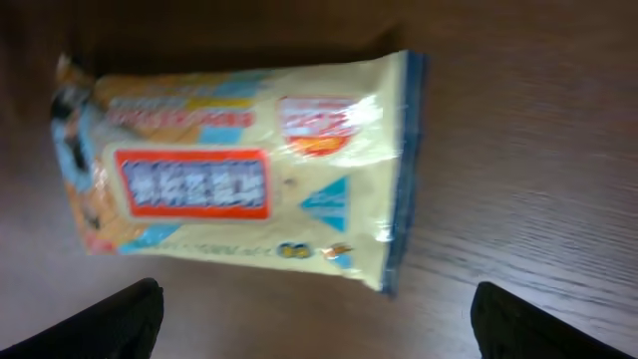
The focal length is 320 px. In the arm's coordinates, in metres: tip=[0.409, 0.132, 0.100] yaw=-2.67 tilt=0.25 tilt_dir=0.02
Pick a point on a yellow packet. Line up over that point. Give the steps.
Yellow packet: at (250, 179)
Spot straight below the gripper: (352, 197)
Offset right in the image: about -0.055 m
Offset up in the image: about 0.008 m
Image right, in the arm's axes = (cos(yaw), sin(yaw)) = (cos(-2.67), sin(-2.67)) = (-0.891, -0.454)
Image up, in the arm's axes = (-sin(yaw), cos(yaw)) = (0.454, -0.891)
Move = offset right * image right + offset up * image up = -0.055 * (-0.891, -0.454) + 0.008 * (0.454, -0.891) = (0.053, 0.018) m
Goal = tip + move = (0.409, 0.132) + (0.053, 0.018) = (0.462, 0.150) m
Length of the move = sqrt(0.053^2 + 0.018^2) = 0.056 m
Lined up before moving (within 0.02 m)? 0.056 >= 0.02, so no
